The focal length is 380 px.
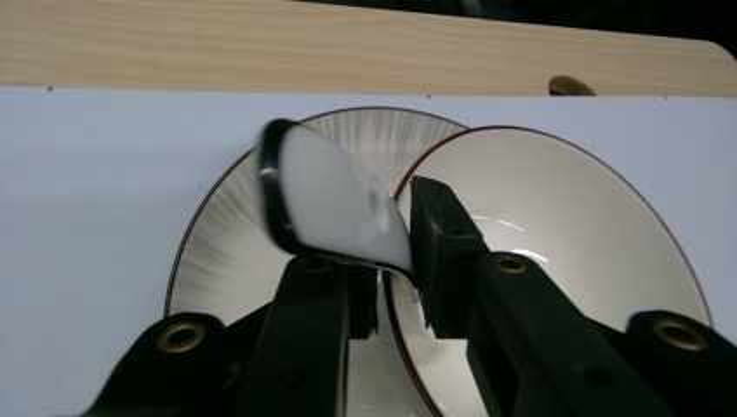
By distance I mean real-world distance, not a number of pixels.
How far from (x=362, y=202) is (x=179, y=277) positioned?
8.2 cm

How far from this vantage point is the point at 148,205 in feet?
0.546

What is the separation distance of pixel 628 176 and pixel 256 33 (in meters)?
0.263

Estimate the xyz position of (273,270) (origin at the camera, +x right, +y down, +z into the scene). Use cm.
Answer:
(-4.0, 2.6, 15.9)

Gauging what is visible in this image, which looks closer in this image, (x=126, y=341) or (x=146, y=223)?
(x=126, y=341)

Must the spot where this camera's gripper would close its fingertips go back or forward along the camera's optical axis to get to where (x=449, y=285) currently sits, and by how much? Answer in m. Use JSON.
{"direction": "back", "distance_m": 0.032}

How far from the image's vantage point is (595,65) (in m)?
0.333

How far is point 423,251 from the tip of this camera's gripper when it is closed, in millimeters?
25

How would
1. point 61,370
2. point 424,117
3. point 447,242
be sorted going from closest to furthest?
1. point 447,242
2. point 61,370
3. point 424,117

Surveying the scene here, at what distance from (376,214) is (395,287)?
0.017 m

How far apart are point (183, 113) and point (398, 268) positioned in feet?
0.520

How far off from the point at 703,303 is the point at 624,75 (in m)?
0.289

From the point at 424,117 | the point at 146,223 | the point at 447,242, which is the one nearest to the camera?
the point at 447,242

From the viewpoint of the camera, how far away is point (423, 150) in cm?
19.2

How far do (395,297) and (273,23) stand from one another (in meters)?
0.235

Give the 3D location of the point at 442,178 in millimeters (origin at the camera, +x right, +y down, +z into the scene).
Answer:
(26, -11, 131)

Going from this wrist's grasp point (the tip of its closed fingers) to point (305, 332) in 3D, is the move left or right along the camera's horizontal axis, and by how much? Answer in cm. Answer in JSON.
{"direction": "left", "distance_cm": 2.0}

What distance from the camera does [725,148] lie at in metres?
0.287

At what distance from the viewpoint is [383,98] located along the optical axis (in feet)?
0.735

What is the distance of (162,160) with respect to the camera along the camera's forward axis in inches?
6.96

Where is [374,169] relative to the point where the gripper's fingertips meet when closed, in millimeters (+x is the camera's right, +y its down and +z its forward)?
(-7, -22, 79)

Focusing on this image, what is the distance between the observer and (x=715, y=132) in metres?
0.292

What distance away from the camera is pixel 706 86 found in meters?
0.367

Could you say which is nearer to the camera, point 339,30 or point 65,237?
point 65,237

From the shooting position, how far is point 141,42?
224 mm

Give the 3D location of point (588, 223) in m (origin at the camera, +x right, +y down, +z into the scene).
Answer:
(0.086, 0.006, 0.147)
